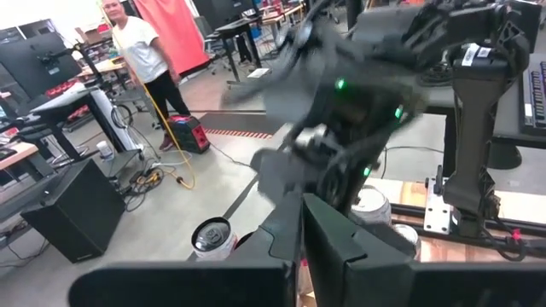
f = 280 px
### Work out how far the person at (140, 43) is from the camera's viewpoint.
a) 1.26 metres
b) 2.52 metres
b)

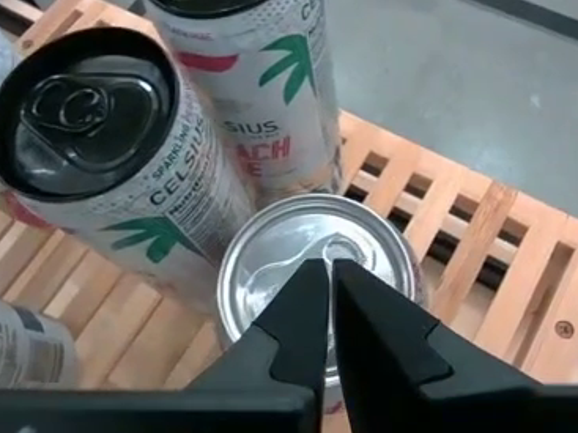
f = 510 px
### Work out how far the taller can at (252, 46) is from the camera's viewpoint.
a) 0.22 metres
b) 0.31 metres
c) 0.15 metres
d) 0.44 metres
c)

